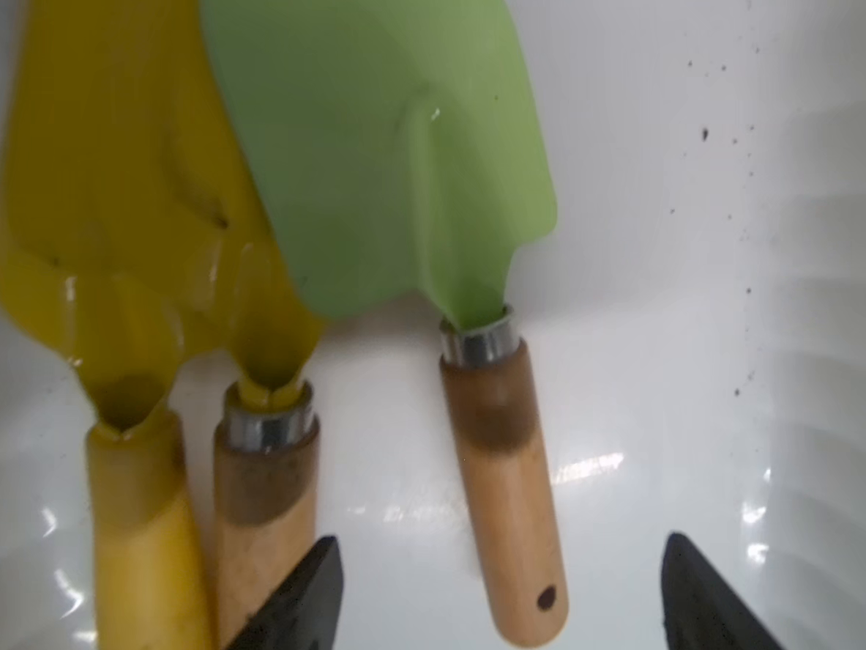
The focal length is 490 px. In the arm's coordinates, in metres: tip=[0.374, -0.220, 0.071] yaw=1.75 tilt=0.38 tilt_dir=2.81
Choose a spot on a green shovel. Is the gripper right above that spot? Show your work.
Green shovel: pixel (373, 110)
Spot straight below the gripper: (481, 497)
Error right in the picture: about -0.022 m
Error up in the picture: about 0.081 m
Picture right, in the arm's axes = (cos(yaw), sin(yaw)) = (cos(1.75), sin(1.75)) = (-0.178, 0.984)
Picture up, in the arm's axes = (-sin(yaw), cos(yaw)) = (-0.984, -0.178)
Move = error right * picture right + error up * picture up = -0.022 * (-0.178, 0.984) + 0.081 * (-0.984, -0.178) = (-0.076, -0.036) m
Goal = tip + move = (0.374, -0.220) + (-0.076, -0.036) = (0.298, -0.256) m
Distance to move = sqrt((-0.076)^2 + (-0.036)^2) = 0.084 m
Lined up (within 0.02 m)? 0.084 >= 0.02, so no
